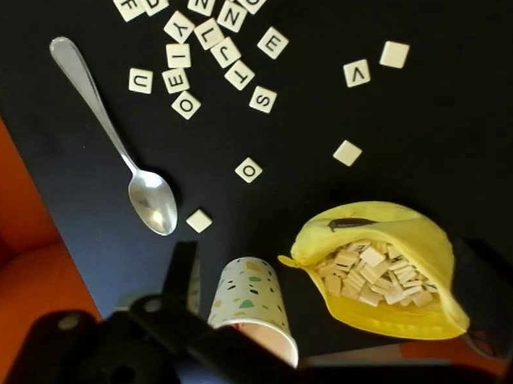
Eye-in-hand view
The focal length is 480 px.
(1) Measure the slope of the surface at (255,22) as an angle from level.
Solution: around 0°
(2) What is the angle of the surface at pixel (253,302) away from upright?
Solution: around 11°
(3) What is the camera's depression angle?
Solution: around 62°
